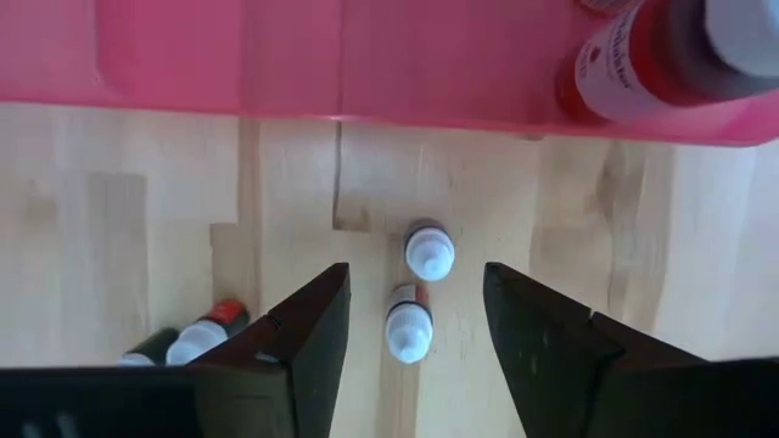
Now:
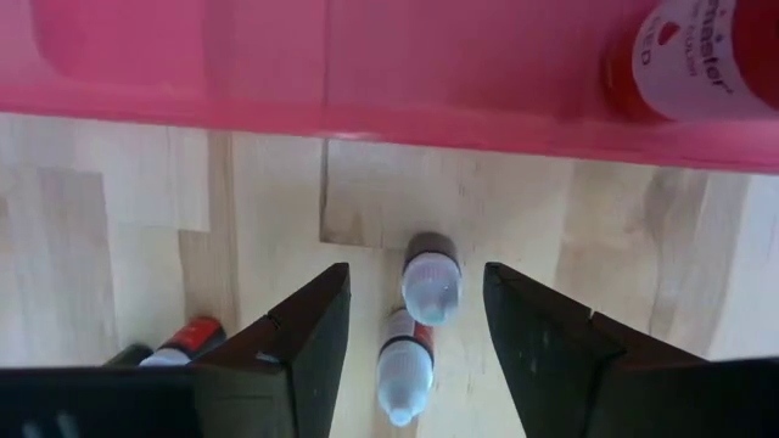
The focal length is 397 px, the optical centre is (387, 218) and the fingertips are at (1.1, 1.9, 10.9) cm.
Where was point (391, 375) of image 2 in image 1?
[397, 327]
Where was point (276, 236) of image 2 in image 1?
[295, 226]
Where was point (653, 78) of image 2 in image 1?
[589, 86]
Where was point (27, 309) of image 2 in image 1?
[65, 298]
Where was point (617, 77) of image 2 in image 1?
[566, 88]
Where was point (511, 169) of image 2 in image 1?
[491, 165]
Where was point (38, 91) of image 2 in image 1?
[95, 106]
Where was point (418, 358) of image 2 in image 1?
[418, 315]
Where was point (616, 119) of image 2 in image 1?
[568, 122]
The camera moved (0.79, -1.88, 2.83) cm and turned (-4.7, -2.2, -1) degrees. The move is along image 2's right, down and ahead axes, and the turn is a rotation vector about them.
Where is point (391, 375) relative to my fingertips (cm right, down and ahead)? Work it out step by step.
Same point in image 1: (397, 327)
Lens distortion: small
Without the rotation = (397, 327) rotated by (4.7, 2.2, 1) degrees = (410, 293)
Shift in y = 293 − 375 = -82 px
Pixels from centre = 293 − 218 = 75 px
Depth = (focal length × move down − pixels from centre × move ahead) ÷ shift = (397 × (-1.88) − 75 × 2.83) ÷ (-82) = (-746.36 − 212.25) ÷ (-82) = -958.61 ÷ (-82) = 11.7 cm
Right of the camera = (x − centre x) × depth ÷ focal length = (391 − 387) × 11.7 ÷ 397 = 0.1 cm
Down from the camera = (y − centre y) × depth ÷ focal length = (375 − 218) × 11.7 ÷ 397 = 4.6 cm
Offset = (right, down, depth) − fingertips = (0.1, 4.6, 11.7) − (1.1, 1.9, 10.9) = (-1.0, 2.7, 0.8) cm
Is that point where the fingertips would close? no
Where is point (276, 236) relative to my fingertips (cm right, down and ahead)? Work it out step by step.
Same point in image 1: (295, 226)
Lens distortion: small
Without the rotation = (295, 226) rotated by (4.7, 2.2, 1) degrees = (311, 192)
Shift in y = 192 − 236 = -44 px
Pixels from centre = 192 − 218 = -26 px
Depth = (focal length × move down − pixels from centre × move ahead) ÷ shift = (397 × (-1.88) − (-26) × 2.83) ÷ (-44) = (-746.36 − (-73.58)) ÷ (-44) = -672.78 ÷ (-44) = 15.3 cm
Right of the camera = (x − centre x) × depth ÷ focal length = (276 − 387) × 15.3 ÷ 397 = -4.3 cm
Down from the camera = (y − centre y) × depth ÷ focal length = (236 − 218) × 15.3 ÷ 397 = 0.7 cm
Offset = (right, down, depth) − fingertips = (-4.3, 0.7, 15.3) − (1.1, 1.9, 10.9) = (-5.4, -1.2, 4.4) cm
Is that point where the fingertips would close? no
